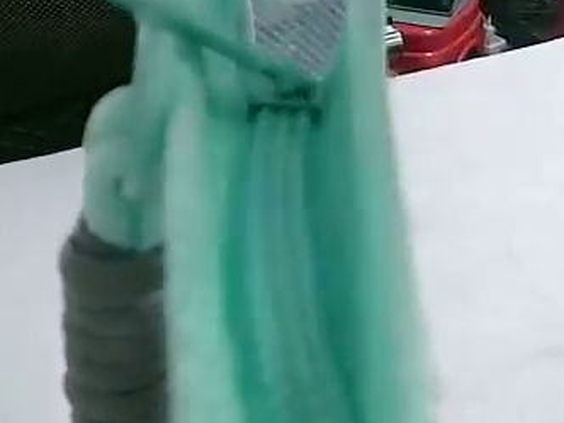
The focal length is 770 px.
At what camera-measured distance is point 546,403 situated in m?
0.29

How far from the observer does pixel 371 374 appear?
0.10 m

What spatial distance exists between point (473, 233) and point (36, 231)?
8.84 inches

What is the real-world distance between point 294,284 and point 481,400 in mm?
209

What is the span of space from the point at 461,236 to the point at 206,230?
281mm

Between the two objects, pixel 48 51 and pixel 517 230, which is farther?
pixel 48 51

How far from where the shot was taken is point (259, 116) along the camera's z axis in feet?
0.38

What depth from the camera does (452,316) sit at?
328mm

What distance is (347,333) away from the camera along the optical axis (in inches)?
4.06

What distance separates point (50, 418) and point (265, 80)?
23.3 cm

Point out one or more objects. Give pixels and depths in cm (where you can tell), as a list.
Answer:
- grey band (118, 349)
- mint-green pouch (293, 349): 10.3 cm

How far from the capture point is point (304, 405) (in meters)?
0.10

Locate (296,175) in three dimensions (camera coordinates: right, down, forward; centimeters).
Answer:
(0.2, -0.5, 11.3)

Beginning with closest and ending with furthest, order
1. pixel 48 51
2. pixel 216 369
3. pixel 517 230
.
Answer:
pixel 216 369 < pixel 517 230 < pixel 48 51

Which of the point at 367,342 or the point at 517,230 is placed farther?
the point at 517,230

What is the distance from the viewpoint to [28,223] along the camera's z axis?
1.368 ft

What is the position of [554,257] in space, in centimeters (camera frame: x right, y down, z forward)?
(12.7, 2.1, 35.0)

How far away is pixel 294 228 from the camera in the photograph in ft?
0.36
